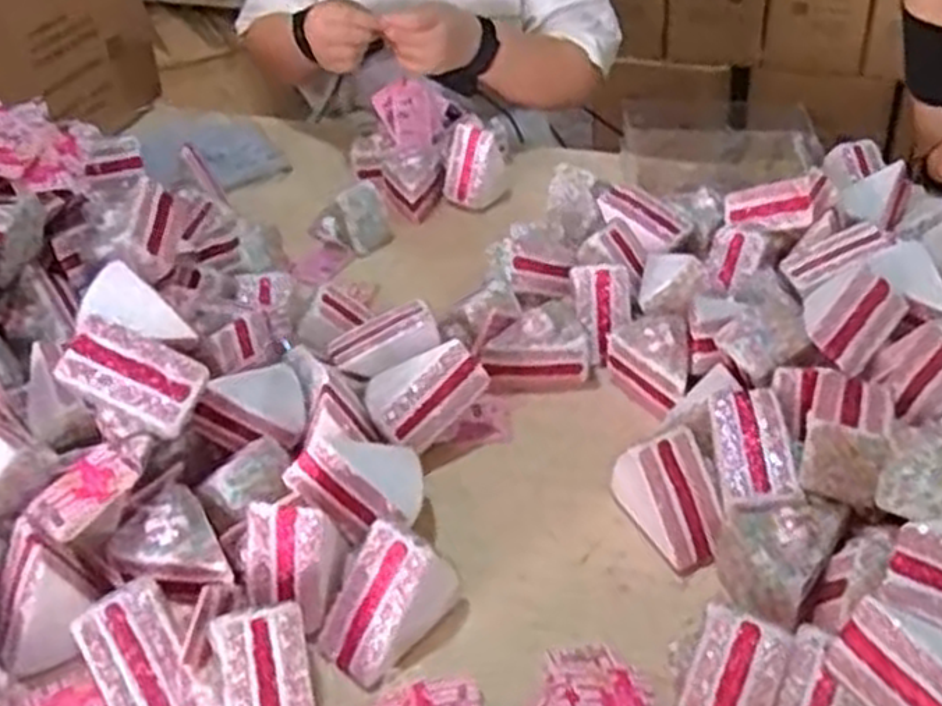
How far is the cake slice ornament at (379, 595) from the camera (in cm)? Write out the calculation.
Edge pixels: (430, 546), (335, 666)
Actual size: about 9.8 cm
Size in pixels = sqrt((430 - 335)^2 + (666 - 546)^2) = 153 px
Focal length: about 1000 px
Depth = focal length * actual size / size in pixels = 1000 * 9.8 / 153 = 64.1 cm
